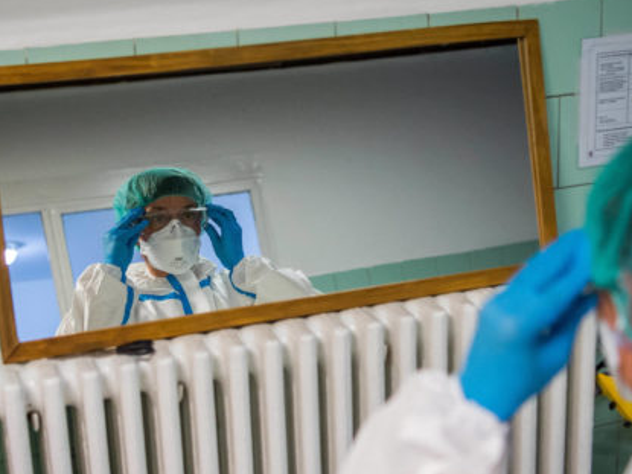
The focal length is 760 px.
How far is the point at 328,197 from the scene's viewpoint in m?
1.41

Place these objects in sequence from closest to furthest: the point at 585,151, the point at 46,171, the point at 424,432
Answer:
the point at 424,432, the point at 46,171, the point at 585,151

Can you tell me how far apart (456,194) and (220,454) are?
0.67 m

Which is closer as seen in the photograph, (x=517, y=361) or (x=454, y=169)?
(x=517, y=361)

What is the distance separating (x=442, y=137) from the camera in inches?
57.9

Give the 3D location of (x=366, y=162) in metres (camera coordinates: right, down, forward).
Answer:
(0.10, -0.14, 1.44)

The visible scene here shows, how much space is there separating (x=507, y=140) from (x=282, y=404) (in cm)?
67

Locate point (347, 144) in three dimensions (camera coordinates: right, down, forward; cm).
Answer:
(6, -17, 143)

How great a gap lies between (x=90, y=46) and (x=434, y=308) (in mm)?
749

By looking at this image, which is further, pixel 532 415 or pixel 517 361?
pixel 532 415

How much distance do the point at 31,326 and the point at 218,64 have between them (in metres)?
0.54

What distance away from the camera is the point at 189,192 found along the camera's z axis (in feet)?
4.38

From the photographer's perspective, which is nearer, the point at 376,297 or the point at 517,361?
the point at 517,361

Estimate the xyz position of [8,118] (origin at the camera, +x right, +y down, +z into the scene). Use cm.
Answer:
(-50, -19, 126)

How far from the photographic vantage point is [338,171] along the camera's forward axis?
1422 millimetres

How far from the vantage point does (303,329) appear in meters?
1.32

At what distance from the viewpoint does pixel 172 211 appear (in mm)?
1339

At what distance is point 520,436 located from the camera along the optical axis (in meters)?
1.46

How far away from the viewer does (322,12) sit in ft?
4.60

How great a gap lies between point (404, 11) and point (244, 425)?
2.66ft

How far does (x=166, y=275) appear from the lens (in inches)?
53.6

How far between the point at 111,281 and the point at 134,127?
27 cm

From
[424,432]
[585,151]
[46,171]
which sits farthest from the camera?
[585,151]
